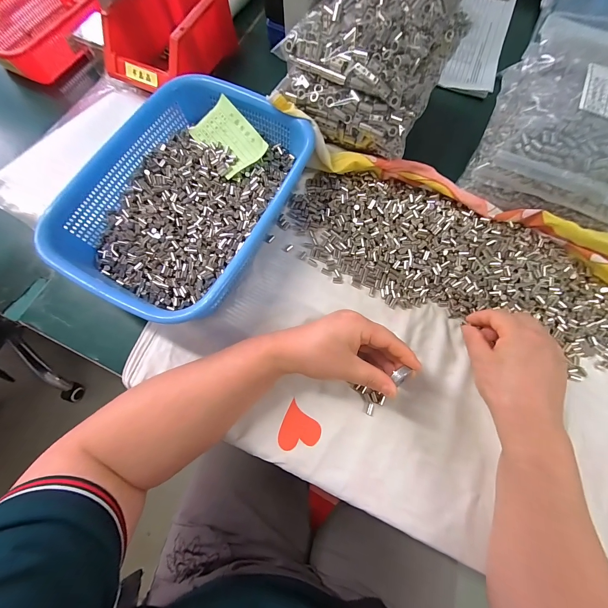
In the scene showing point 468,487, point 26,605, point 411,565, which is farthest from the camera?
point 411,565

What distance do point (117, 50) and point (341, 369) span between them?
1.726ft

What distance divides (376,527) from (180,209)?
51.1 cm

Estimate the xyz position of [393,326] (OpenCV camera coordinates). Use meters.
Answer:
(0.104, 0.026, 0.321)

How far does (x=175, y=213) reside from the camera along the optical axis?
1.096ft

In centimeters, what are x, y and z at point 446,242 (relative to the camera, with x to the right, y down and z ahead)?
(17.1, -7.4, 33.1)

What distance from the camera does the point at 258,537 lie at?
0.376m

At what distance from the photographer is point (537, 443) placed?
0.719 feet

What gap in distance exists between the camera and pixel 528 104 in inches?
11.93

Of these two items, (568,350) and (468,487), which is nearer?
(468,487)

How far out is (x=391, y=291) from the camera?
333 mm

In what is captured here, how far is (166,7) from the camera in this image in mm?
423

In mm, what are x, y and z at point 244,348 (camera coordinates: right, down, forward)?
(-55, 41, 255)

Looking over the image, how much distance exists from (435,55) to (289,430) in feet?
1.454

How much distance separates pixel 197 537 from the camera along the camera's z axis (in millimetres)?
376

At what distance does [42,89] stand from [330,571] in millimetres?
859

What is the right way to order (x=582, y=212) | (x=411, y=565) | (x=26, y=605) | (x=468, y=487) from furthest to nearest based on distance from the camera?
(x=411, y=565)
(x=582, y=212)
(x=468, y=487)
(x=26, y=605)

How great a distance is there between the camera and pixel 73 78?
450 mm

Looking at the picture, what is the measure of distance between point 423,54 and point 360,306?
26.8 cm

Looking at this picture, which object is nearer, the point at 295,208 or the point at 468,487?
the point at 468,487

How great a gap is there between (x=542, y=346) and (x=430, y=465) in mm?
155

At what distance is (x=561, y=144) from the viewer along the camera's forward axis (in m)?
0.273
